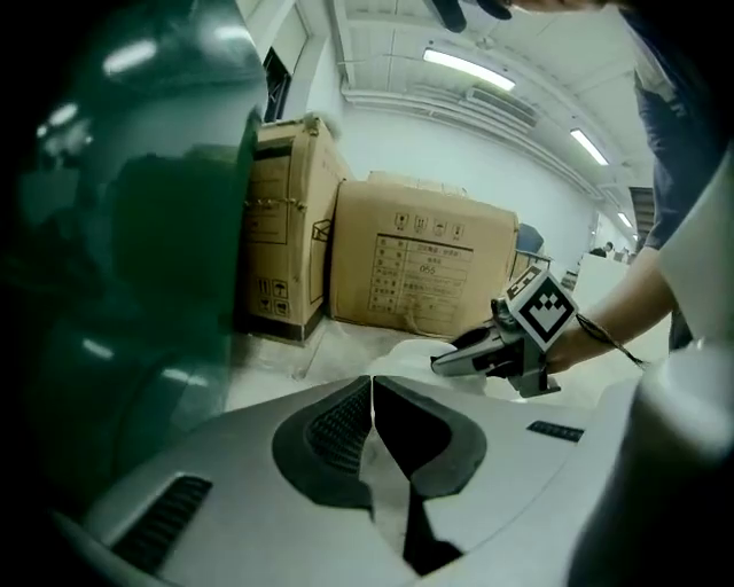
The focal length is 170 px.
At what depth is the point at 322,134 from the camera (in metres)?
0.281

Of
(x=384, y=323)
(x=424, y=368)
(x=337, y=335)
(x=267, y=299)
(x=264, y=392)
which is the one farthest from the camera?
(x=384, y=323)

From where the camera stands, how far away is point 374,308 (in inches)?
21.67

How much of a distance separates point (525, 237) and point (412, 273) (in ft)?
7.447

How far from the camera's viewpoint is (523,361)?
154 mm

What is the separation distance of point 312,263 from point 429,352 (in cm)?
33.3

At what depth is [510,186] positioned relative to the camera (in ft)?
7.860

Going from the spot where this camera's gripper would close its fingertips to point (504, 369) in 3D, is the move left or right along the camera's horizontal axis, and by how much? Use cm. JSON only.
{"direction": "right", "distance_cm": 17.5}

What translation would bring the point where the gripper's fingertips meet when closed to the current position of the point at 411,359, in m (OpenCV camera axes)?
(0.053, 0.041, 0.125)

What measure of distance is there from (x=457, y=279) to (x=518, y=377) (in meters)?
0.354

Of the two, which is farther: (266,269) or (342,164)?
(342,164)

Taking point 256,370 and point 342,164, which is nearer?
point 256,370

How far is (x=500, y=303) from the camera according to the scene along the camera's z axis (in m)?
0.201

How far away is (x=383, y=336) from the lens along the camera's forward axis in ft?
1.752

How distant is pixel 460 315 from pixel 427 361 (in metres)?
0.362

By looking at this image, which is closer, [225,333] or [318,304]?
[225,333]

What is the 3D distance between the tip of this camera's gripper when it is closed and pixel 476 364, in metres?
0.143

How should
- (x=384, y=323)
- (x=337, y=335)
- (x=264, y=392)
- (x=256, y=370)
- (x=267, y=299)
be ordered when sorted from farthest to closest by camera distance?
(x=384, y=323) > (x=337, y=335) > (x=267, y=299) > (x=256, y=370) > (x=264, y=392)

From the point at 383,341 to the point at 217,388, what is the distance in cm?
42.0

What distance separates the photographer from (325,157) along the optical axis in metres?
0.321

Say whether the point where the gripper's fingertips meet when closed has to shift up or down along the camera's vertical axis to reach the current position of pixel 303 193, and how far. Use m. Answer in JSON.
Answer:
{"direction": "up", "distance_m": 0.257}

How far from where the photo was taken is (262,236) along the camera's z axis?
0.348 m

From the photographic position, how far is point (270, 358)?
381mm

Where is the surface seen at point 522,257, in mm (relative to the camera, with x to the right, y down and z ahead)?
(1898, -446, 1704)

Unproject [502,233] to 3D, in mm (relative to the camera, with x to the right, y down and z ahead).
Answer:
(389, -175, 414)

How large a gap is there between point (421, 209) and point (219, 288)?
471 mm

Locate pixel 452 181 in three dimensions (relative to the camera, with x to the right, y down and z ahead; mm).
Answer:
(1421, -1901, 2476)
